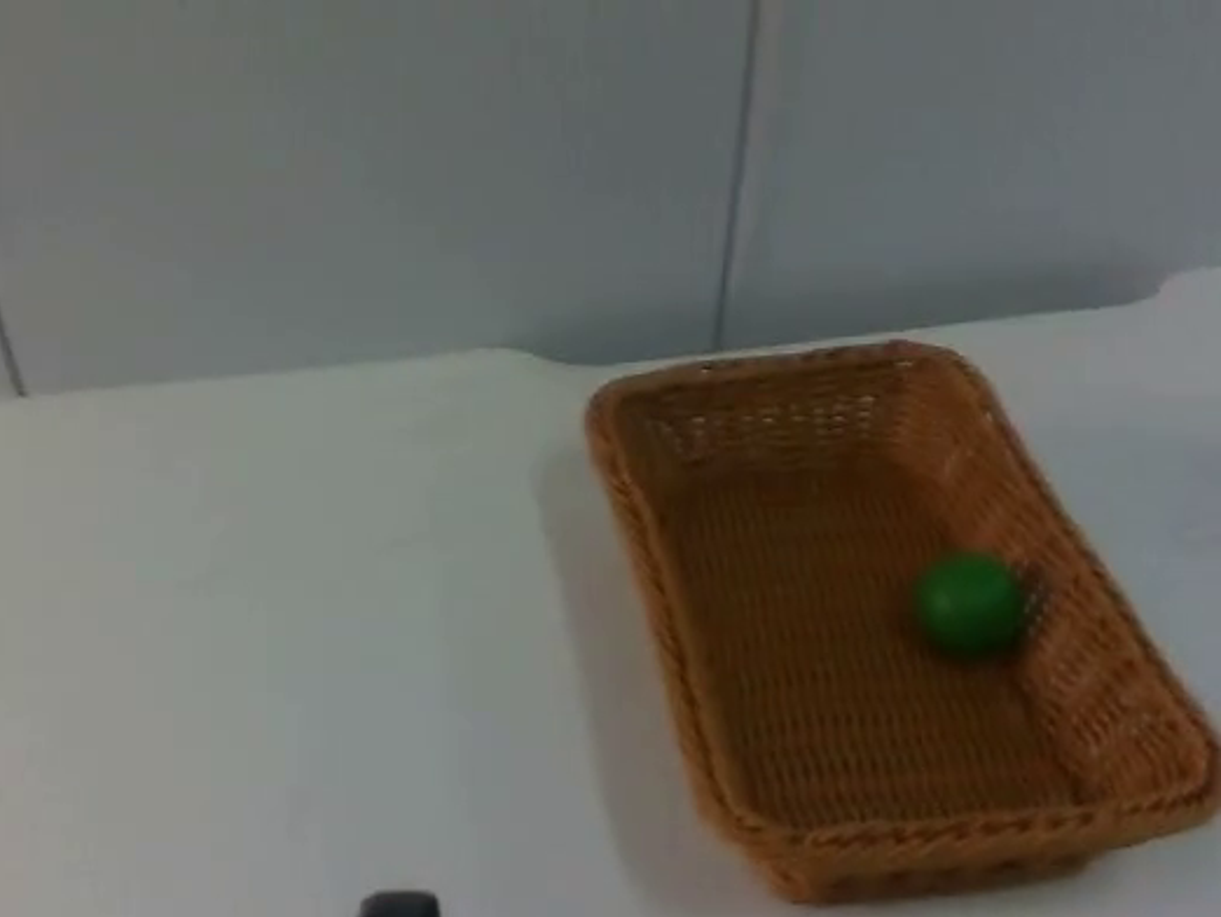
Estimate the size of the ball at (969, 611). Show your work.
Physical span ≈ 4.5 cm
Opposite edges: (969, 553), (969, 656)
Apparent span = 656 - 553 = 103 px
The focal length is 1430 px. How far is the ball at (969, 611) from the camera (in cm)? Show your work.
Depth = focal length × physical span / apparent span = 1430 × 4.5 / 103 = 62.5 cm
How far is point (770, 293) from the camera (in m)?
0.864
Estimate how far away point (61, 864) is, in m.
0.570
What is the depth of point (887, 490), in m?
0.730
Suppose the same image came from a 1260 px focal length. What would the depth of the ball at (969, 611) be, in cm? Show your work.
Depth = focal length × physical span / apparent span = 1260 × 4.5 / 103 = 55.0 cm
